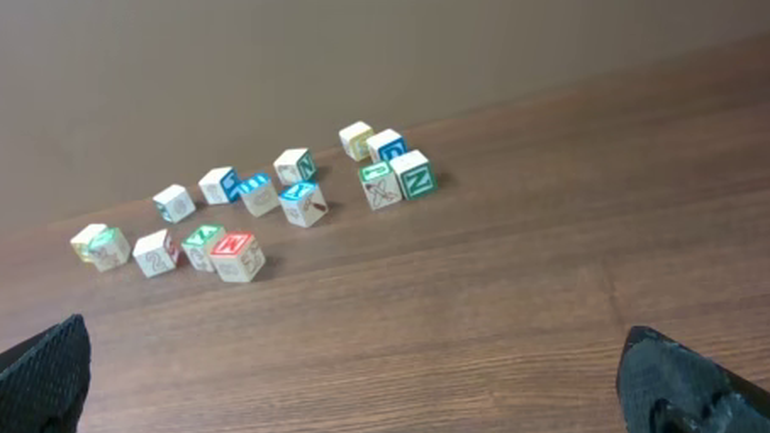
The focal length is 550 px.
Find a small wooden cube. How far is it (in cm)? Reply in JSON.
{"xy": [304, 206], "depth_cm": 50.3}
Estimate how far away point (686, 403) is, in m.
0.076
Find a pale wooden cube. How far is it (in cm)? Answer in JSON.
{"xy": [236, 253], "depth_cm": 45.3}
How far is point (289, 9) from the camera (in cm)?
58.9
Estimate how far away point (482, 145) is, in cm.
53.5
